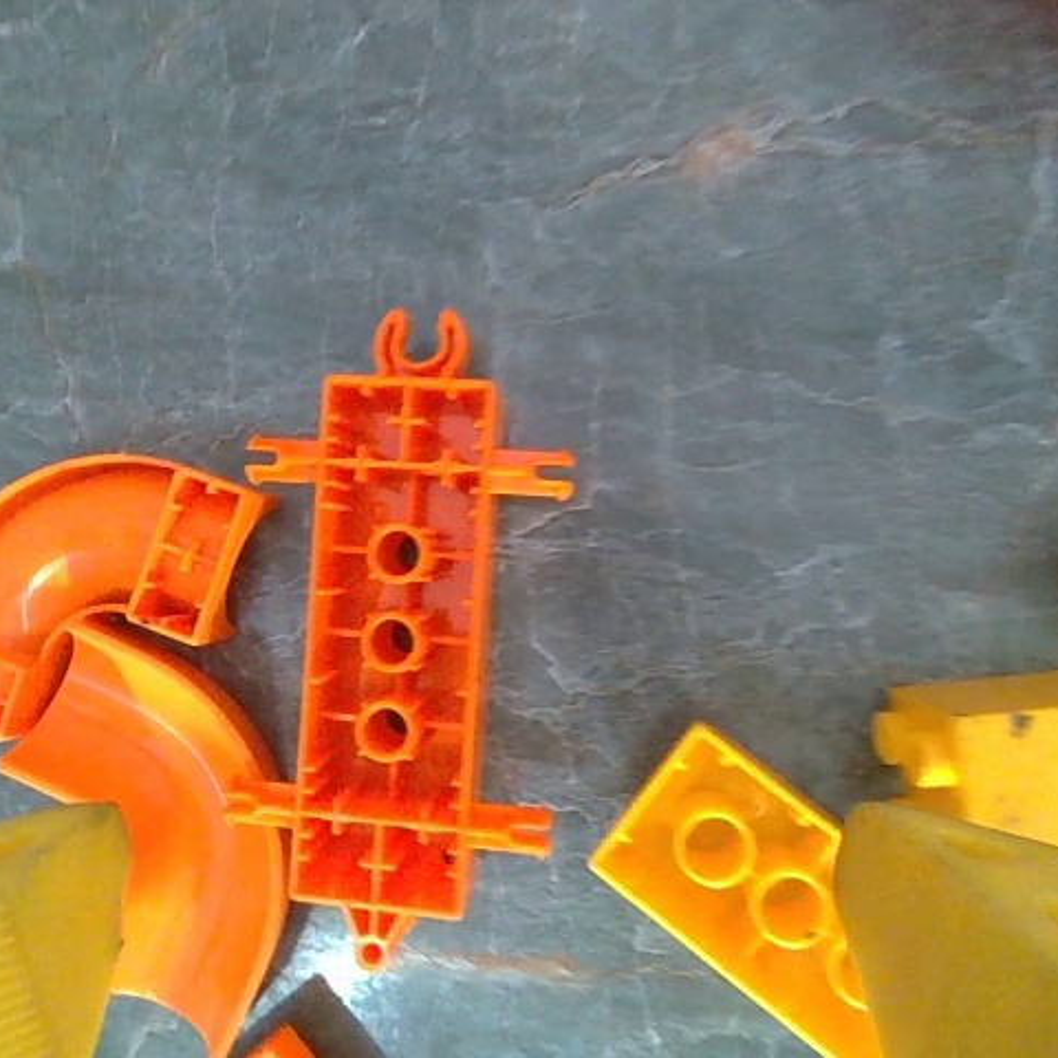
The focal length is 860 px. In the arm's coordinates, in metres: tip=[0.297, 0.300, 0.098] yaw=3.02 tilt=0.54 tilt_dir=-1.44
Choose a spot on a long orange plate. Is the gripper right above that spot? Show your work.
Long orange plate: at (397, 660)
Where the gripper would land: (546, 722)
Gap right in the picture: about -0.026 m
Gap up in the picture: about 0.014 m
Picture right, in the arm's axes = (cos(yaw), sin(yaw)) = (cos(3.02), sin(3.02)) = (-0.993, 0.121)
Picture up, in the arm's axes = (-sin(yaw), cos(yaw)) = (-0.121, -0.993)
Move = gap right * picture right + gap up * picture up = -0.026 * (-0.993, 0.121) + 0.014 * (-0.121, -0.993) = (0.024, -0.017) m
Goal = tip + move = (0.297, 0.300) + (0.024, -0.017) = (0.321, 0.283) m
Distance to move = sqrt(0.024^2 + (-0.017)^2) = 0.029 m
Lined up (within 0.02 m)? 0.029 >= 0.02, so no
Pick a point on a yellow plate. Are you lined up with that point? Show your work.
Yellow plate: at (739, 862)
Where the gripper would land: (546, 722)
Gap right in the picture: about 0.035 m
Gap up in the picture: about -0.021 m
Picture right, in the arm's axes = (cos(yaw), sin(yaw)) = (cos(3.02), sin(3.02)) = (-0.993, 0.121)
Picture up, in the arm's axes = (-sin(yaw), cos(yaw)) = (-0.121, -0.993)
Move = gap right * picture right + gap up * picture up = 0.035 * (-0.993, 0.121) + (-0.021) * (-0.121, -0.993) = (-0.032, 0.025) m
Goal = tip + move = (0.297, 0.300) + (-0.032, 0.025) = (0.265, 0.325) m
Distance to move = sqrt((-0.032)^2 + 0.025^2) = 0.041 m
Lined up (within 0.02 m)? 0.041 >= 0.02, so no
